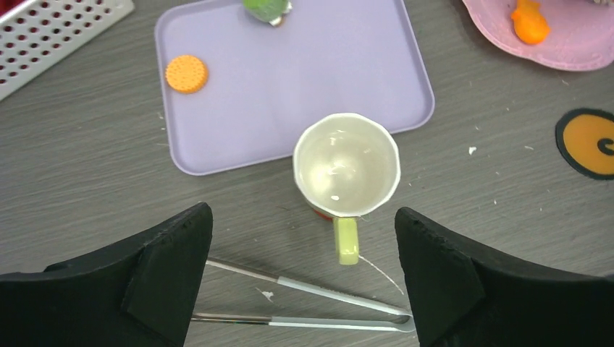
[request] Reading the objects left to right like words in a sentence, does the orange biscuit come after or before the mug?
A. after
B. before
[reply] B. before
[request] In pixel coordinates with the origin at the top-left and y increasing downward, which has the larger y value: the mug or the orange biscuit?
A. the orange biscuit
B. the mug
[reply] B. the mug
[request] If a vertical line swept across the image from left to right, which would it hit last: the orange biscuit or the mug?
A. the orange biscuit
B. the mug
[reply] B. the mug
